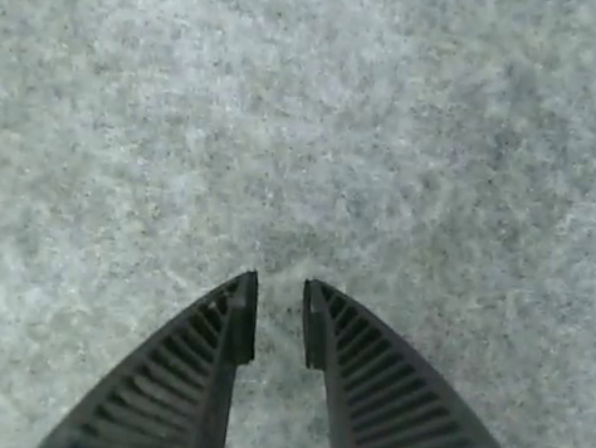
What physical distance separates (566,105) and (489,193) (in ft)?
0.107

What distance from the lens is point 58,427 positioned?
86mm

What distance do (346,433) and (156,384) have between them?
3.2cm

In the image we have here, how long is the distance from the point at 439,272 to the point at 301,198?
41 millimetres

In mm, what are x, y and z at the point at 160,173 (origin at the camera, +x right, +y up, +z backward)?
(-35, 13, -147)

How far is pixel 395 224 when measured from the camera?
146mm

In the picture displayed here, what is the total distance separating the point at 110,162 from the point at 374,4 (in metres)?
0.082

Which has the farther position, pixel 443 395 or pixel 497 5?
pixel 497 5

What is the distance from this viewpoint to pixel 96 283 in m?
0.144

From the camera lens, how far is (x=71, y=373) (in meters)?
0.142

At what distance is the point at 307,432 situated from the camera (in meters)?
0.141

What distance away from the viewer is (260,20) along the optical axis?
15.1cm

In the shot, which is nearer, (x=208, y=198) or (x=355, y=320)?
(x=355, y=320)

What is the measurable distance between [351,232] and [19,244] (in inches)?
3.27

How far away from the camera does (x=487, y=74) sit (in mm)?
150

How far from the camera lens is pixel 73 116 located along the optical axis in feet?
0.487

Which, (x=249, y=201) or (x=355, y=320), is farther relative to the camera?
(x=249, y=201)

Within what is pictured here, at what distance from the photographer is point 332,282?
14.5cm

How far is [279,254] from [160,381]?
55mm

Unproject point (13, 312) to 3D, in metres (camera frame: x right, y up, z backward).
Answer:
(-0.070, -0.022, -0.143)

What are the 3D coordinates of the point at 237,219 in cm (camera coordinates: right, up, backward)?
(-1.6, 0.1, -14.6)
